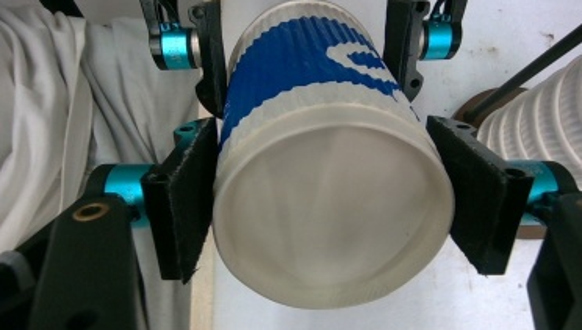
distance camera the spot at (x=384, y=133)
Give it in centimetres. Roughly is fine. 7 centimetres
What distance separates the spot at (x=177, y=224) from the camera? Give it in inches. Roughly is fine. 3 inches
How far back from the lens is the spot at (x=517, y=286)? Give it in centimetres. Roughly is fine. 22 centimetres
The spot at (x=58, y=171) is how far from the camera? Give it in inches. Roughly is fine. 11 inches
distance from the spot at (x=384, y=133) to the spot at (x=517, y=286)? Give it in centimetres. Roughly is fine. 22 centimetres
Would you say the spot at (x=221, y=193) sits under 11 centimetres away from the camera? Yes
